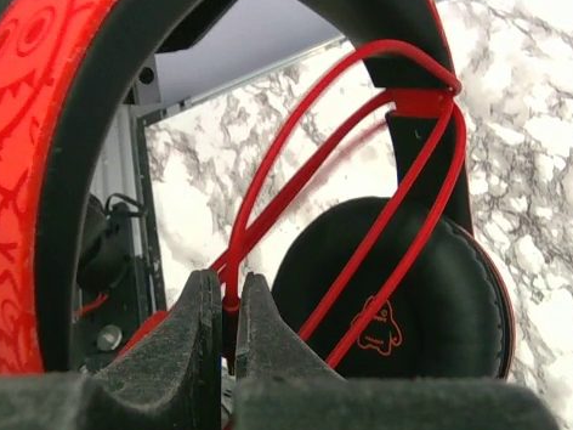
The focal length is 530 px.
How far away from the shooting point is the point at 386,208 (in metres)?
0.179

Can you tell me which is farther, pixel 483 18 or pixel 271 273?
pixel 483 18

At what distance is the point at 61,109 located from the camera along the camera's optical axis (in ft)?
0.266

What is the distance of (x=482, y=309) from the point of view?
0.558 feet

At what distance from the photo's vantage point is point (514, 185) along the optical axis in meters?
0.550

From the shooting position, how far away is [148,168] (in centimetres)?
71.9

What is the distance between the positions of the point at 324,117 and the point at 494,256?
0.896ft

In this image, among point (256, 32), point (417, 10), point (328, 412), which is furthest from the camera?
point (256, 32)

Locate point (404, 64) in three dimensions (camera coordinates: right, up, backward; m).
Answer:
(0.037, 0.047, -0.168)

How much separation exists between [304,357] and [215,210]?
1.857ft

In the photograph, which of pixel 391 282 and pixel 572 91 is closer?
pixel 391 282

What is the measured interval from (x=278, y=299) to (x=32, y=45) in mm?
135

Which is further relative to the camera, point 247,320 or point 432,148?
point 432,148

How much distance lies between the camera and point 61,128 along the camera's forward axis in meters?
0.081

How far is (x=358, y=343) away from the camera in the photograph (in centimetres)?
19.0

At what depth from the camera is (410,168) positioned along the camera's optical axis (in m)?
0.197

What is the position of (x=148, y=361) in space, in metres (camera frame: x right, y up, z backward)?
(-0.022, -0.023, -0.082)

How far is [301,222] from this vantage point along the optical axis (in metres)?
0.597

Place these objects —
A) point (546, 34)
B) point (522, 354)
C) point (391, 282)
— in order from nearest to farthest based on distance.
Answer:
point (391, 282)
point (522, 354)
point (546, 34)

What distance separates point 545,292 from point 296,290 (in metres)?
0.369

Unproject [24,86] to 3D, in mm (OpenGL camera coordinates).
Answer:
(-44, 21, -85)

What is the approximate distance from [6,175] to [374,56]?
121mm

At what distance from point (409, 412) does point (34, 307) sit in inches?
2.89
